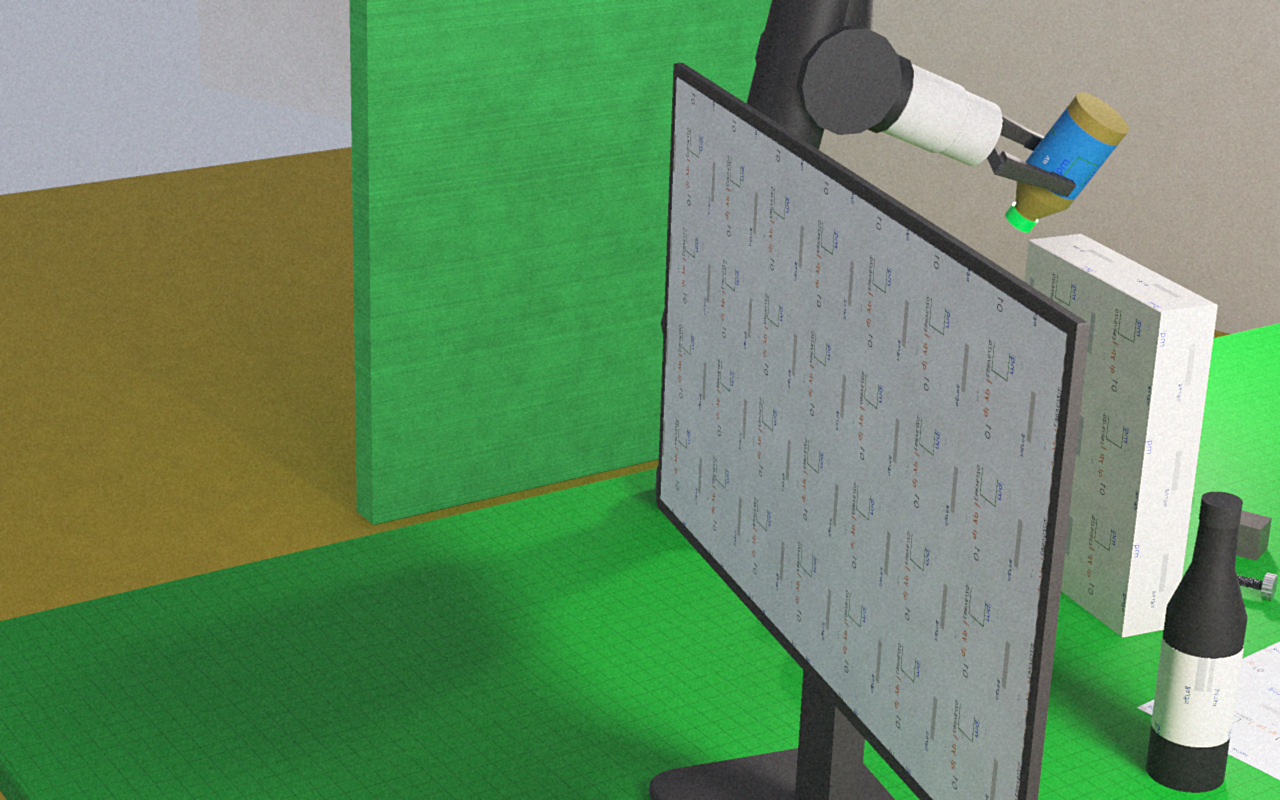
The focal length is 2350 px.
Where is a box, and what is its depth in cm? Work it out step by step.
Location: (1129, 427)
Endpoints: (1116, 252), (1160, 629)
Size in pixels = √((1160 - 1116)² + (629 - 252)²) = 380 px
True size ≈ 32.7 cm
Distance from the camera = focal length × true size / size in pixels = 2350 × 32.7 / 380 = 202.2 cm
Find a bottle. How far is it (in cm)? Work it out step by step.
Location: (1068, 157)
Endpoints: (1014, 226), (1108, 105)
Size in pixels = √((1108 - 1014)² + (226 - 105)²) = 153 px
True size ≈ 14.6 cm
Distance from the camera = focal length × true size / size in pixels = 2350 × 14.6 / 153 = 224.2 cm
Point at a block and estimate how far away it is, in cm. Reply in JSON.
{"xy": [1253, 535], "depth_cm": 216.4}
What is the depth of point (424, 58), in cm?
405.6
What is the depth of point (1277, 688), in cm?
194.2
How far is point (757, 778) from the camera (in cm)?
176.5
